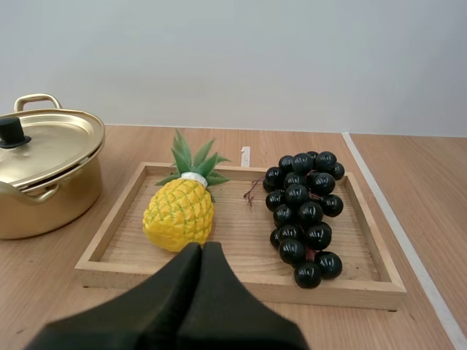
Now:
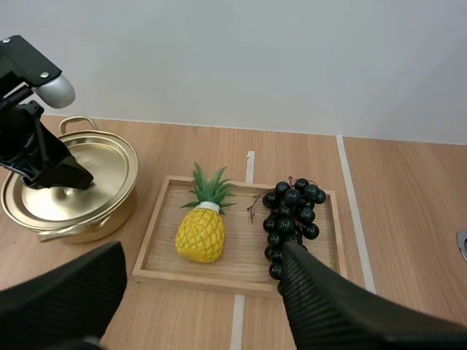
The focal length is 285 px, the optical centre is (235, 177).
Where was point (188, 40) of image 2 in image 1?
[174, 18]
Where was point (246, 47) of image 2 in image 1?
[236, 24]
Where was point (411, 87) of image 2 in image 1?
[420, 66]
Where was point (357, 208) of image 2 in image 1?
[382, 196]
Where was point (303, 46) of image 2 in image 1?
[298, 19]
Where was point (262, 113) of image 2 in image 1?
[256, 107]
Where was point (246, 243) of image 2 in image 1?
[243, 232]
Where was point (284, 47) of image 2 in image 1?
[278, 22]
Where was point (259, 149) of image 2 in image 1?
[255, 144]
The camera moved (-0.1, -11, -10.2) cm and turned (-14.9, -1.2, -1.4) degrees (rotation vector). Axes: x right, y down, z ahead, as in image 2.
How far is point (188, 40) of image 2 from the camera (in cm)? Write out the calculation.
In image 1: (174, 18)
Lens distortion: small
Without the rotation = (174, 18) rotated by (14.9, 1.2, 1.4) degrees = (174, -99)
Shift in y = -99 - 40 = -139 px
Pixels from centre = -99 - 177 = -276 px
Depth = (focal length × move down - pixels from centre × move ahead) / shift = (285 × (-11) - (-276) × (-10.2)) / (-139) = (-3135 - 2815.2) / (-139) = -5950.2 / (-139) = 42.8 cm
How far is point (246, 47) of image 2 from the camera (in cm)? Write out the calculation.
In image 1: (236, 24)
Lens distortion: small
Without the rotation = (236, 24) rotated by (14.9, 1.2, 1.4) degrees = (248, -90)
Shift in y = -90 - 47 = -137 px
Pixels from centre = -90 - 177 = -267 px
Depth = (focal length × move down - pixels from centre × move ahead) / shift = (285 × (-11) - (-267) × (-10.2)) / (-137) = (-3135 - 2723.4) / (-137) = -5858.4 / (-137) = 42.8 cm
